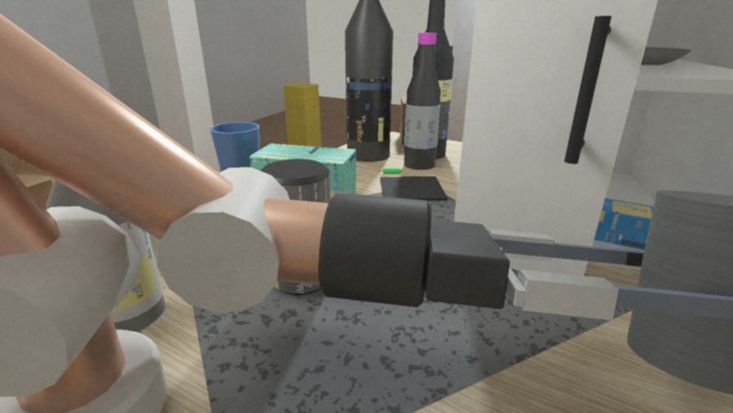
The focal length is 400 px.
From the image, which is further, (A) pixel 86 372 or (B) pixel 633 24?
(B) pixel 633 24

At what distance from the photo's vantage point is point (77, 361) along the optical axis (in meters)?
0.23

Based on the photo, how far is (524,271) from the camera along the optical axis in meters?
0.23

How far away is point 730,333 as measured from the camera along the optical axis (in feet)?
0.74

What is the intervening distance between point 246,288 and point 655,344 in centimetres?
26.2

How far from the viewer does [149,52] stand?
2391 mm

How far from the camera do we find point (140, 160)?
229mm

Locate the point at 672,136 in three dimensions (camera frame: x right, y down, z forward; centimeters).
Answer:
(42.1, -9.6, 55.6)

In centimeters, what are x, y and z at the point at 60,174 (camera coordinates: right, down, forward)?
(-16.6, -1.8, 21.9)

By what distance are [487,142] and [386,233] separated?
211mm

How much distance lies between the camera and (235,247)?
25.0 centimetres

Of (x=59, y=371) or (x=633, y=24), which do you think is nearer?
(x=59, y=371)

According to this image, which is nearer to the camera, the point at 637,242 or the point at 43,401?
the point at 43,401

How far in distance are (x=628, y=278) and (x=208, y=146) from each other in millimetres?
2550

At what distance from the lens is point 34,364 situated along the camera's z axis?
20.6 cm

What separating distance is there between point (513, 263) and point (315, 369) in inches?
9.50

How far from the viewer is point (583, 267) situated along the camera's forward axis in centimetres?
39.4

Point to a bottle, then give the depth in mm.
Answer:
[422,108], 697 mm

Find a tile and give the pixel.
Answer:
(413, 188)
